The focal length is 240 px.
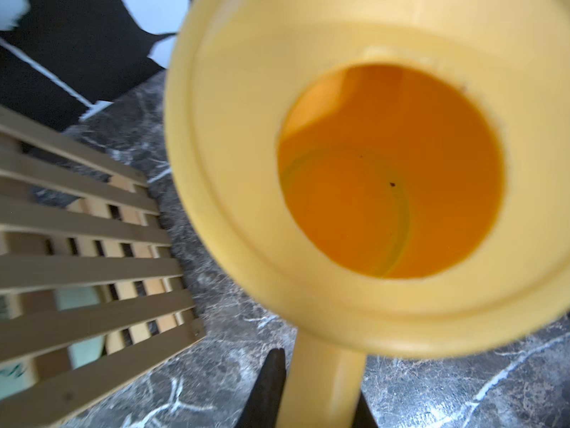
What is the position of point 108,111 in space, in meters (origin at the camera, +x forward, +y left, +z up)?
(0.357, 0.245, 0.133)

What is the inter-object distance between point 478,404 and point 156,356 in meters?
0.293

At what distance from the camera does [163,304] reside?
9.42 inches

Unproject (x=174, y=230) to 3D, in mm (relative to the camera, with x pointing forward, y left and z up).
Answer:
(305, 134, -19)

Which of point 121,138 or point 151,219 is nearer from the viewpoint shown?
point 151,219

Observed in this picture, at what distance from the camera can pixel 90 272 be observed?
19.1 cm

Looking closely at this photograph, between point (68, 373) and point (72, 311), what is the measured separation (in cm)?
3.5

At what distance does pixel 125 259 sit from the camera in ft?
0.743

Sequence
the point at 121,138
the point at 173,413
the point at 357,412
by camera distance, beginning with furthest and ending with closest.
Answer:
the point at 121,138, the point at 173,413, the point at 357,412

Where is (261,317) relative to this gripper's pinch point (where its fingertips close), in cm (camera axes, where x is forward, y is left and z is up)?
(17.0, 3.3, -5.3)

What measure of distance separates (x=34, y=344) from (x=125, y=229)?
0.119m

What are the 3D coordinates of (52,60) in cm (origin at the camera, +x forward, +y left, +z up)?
(30.6, 27.0, 16.8)

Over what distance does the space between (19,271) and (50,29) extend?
270 millimetres

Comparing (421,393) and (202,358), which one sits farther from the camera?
(202,358)

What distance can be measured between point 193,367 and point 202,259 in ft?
0.361

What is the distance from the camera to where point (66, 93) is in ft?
1.125

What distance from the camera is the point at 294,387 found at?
5.5cm

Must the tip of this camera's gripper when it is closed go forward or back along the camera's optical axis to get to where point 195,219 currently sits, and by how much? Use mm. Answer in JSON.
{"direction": "back", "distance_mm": 47}

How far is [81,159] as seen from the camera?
245 millimetres

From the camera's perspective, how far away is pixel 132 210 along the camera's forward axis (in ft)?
0.947

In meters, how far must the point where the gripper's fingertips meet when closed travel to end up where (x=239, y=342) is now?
0.196

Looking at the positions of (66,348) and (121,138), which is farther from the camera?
(121,138)

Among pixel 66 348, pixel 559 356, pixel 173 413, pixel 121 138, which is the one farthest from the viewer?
pixel 121 138

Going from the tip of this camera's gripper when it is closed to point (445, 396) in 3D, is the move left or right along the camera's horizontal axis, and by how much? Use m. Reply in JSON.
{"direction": "right", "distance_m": 0.146}

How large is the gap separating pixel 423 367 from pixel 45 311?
301 millimetres

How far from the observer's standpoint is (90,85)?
344 millimetres

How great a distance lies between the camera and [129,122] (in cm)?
34.7
